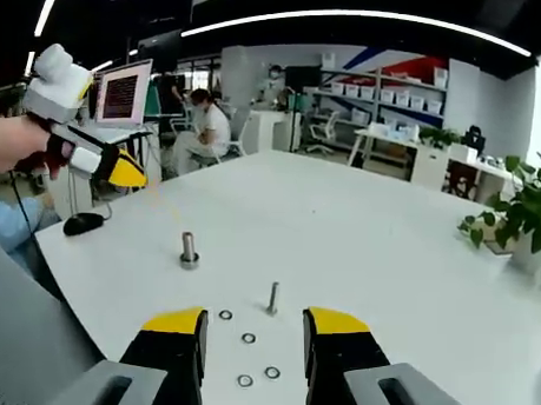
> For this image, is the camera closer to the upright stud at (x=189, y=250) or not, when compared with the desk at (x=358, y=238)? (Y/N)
Y.
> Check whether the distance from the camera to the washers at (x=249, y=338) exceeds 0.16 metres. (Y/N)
Y.
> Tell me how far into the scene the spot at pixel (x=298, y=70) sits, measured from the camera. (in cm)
381.1 centimetres.
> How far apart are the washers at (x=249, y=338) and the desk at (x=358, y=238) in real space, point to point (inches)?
14.5 inches.
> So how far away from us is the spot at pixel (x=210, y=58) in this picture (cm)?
583.8 centimetres.
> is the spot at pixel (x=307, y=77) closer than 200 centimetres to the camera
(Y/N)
N.
